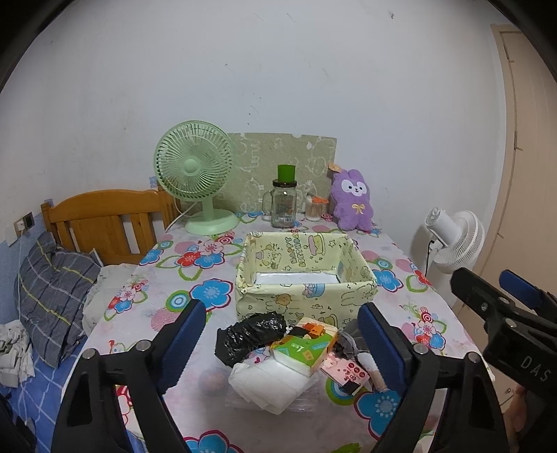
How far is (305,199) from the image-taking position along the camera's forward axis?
2.317 feet

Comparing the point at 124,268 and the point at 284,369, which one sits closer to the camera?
the point at 284,369

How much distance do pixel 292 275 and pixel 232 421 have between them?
0.961ft

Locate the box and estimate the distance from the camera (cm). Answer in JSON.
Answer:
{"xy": [306, 275], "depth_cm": 42.5}

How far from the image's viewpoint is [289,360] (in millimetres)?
220

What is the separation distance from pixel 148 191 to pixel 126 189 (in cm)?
12.0

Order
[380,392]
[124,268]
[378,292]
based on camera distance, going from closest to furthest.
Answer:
1. [380,392]
2. [378,292]
3. [124,268]

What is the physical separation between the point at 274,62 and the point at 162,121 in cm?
43.7

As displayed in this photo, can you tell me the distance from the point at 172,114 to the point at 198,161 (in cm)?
33.3

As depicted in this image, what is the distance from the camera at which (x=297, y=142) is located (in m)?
0.667

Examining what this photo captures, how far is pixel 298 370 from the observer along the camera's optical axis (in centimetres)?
21.3

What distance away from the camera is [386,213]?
805mm

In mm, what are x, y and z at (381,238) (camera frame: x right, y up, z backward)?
(315, 15, -617)

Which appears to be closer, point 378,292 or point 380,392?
point 380,392

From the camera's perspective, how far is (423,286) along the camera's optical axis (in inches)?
16.11

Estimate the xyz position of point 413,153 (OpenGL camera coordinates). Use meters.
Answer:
(0.532, 0.362, -0.686)

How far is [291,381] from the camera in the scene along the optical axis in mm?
200

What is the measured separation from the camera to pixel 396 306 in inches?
14.18
